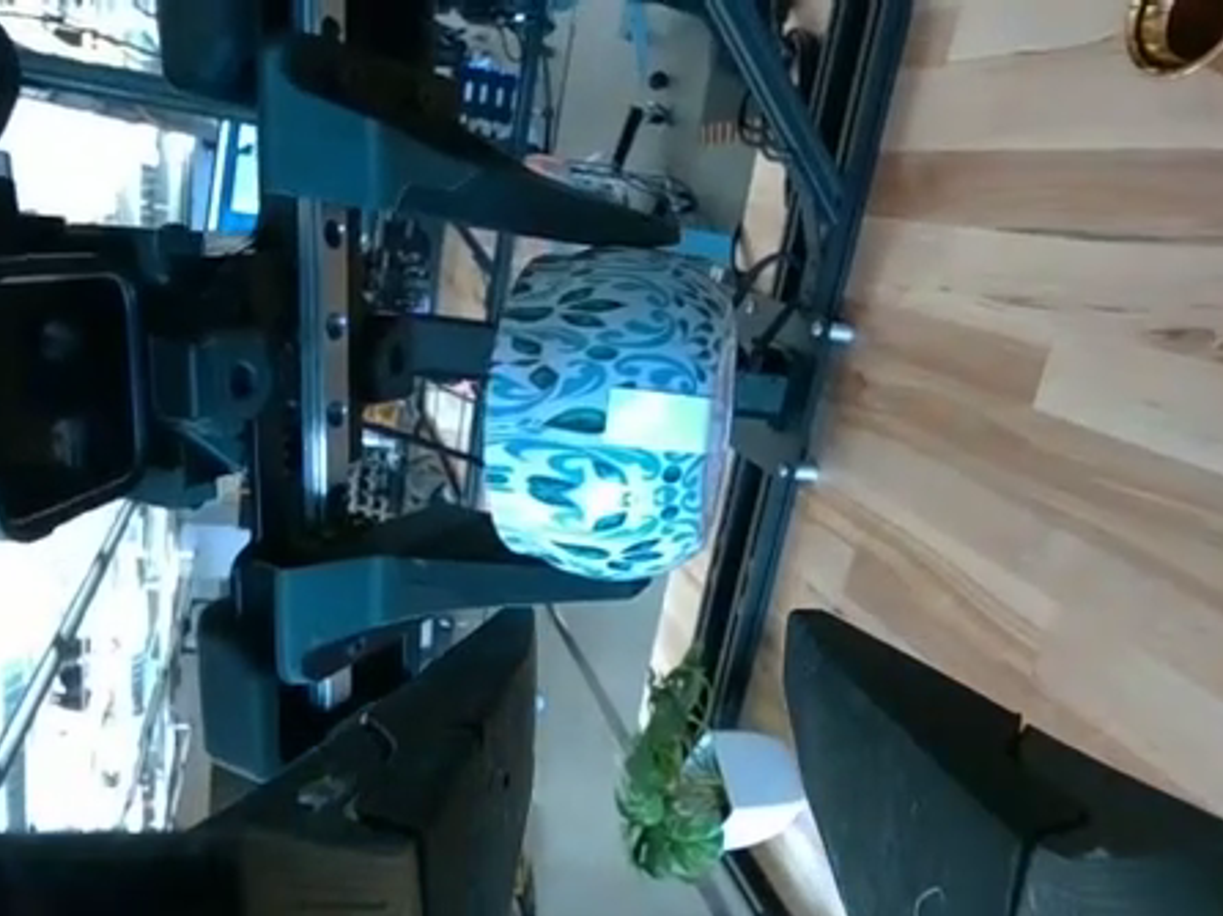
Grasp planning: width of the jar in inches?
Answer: 1.6
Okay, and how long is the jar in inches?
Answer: 2.3
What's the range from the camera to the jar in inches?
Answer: 5.6
